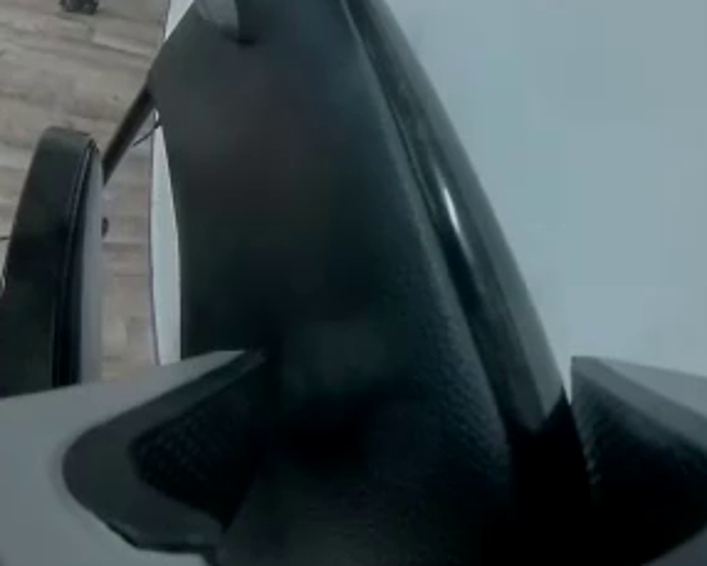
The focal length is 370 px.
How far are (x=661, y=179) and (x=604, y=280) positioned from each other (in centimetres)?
4.5

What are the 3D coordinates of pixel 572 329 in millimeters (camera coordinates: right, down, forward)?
(86, 23, 139)

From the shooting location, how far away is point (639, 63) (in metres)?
0.10

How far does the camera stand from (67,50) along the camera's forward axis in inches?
50.09

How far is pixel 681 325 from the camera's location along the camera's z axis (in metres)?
0.11

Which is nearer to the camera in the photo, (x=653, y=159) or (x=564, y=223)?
(x=653, y=159)

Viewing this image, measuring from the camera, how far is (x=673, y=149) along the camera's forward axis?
0.327 ft

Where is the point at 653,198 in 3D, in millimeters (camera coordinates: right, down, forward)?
(109, -25, 109)

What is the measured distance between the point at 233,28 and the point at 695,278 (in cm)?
19.9

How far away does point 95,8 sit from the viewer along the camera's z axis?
1390 mm

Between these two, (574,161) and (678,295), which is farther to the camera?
(574,161)

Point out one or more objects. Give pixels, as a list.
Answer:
- backrest [337,329]

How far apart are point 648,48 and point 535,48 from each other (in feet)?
0.16

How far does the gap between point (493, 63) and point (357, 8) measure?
0.08 m

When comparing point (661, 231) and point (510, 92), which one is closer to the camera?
point (661, 231)

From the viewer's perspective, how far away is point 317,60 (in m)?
0.11

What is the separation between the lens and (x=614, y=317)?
0.414 feet

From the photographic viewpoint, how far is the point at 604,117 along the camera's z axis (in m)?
0.12
